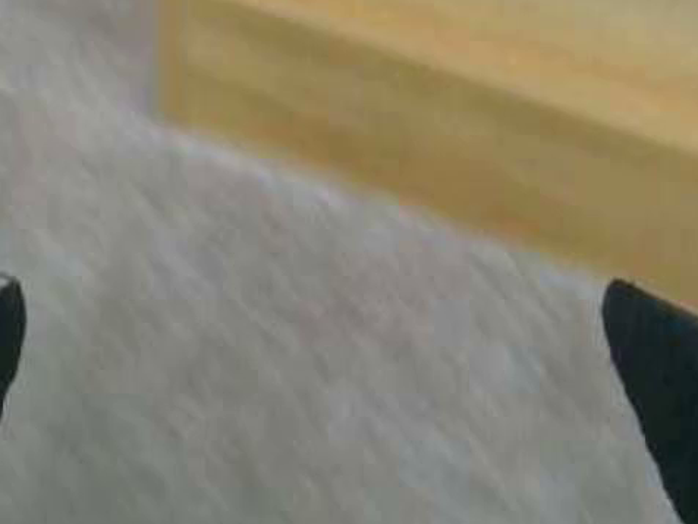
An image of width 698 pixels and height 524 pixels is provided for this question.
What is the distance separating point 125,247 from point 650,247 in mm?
306

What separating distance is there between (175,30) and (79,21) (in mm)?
129

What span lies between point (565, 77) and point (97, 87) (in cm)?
29.7

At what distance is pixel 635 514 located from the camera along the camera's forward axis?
1.318 ft

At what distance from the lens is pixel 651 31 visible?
42.5cm

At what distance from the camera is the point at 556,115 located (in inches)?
15.54

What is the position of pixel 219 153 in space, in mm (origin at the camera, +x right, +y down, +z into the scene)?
(-87, -53, 464)

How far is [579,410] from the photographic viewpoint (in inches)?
16.73

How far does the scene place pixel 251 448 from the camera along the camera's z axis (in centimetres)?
37.9

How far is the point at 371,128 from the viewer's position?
1.407 feet

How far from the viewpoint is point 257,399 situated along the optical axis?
1.289 ft

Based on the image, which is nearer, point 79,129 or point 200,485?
point 200,485

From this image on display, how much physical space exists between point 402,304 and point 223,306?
108 mm

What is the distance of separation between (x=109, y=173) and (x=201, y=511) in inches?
7.15

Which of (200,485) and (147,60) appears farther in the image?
(147,60)

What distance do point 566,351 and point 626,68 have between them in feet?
0.408

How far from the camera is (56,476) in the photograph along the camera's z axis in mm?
353

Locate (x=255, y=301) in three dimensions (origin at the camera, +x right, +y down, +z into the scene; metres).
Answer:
(-0.057, 0.018, 0.421)

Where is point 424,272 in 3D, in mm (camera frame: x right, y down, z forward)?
(44, 5, 449)

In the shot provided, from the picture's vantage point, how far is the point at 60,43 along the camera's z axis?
0.489 meters
